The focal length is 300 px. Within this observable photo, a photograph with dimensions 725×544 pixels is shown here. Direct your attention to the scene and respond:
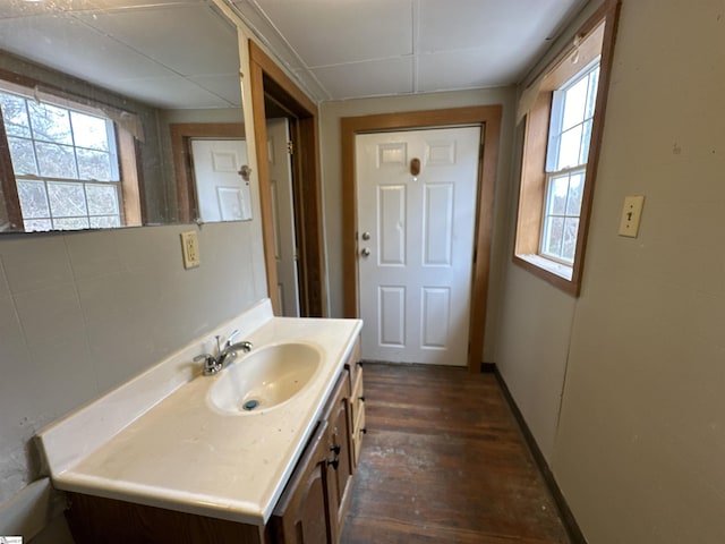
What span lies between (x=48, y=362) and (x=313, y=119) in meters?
2.03

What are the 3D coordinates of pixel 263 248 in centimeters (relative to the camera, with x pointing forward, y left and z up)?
(147, 49, 12)

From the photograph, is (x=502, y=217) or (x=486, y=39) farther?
(x=502, y=217)

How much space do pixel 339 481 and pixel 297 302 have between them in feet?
4.60

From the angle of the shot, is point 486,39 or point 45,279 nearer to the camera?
point 45,279

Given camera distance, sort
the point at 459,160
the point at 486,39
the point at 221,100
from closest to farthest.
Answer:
1. the point at 221,100
2. the point at 486,39
3. the point at 459,160

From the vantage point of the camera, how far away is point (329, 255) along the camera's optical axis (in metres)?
2.43

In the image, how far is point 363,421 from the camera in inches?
60.4

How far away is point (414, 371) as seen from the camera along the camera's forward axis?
2.44 m

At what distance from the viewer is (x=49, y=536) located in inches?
24.6

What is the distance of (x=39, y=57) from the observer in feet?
1.96

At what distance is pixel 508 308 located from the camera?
2.11 meters

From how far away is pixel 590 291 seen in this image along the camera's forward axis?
44.4 inches

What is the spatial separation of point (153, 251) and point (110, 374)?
340 millimetres

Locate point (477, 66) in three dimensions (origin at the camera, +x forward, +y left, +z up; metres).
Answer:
(1.71, -0.66, 1.19)

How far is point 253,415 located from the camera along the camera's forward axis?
78 centimetres

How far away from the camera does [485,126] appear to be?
205 cm

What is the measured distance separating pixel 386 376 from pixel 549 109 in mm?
2113

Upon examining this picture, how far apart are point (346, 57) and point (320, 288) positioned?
1521mm

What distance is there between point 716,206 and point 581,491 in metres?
1.11

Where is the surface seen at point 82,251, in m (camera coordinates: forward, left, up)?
(0.67, 0.64, 0.05)

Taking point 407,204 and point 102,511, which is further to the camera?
point 407,204

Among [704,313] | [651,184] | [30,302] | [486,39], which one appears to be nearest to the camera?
[30,302]
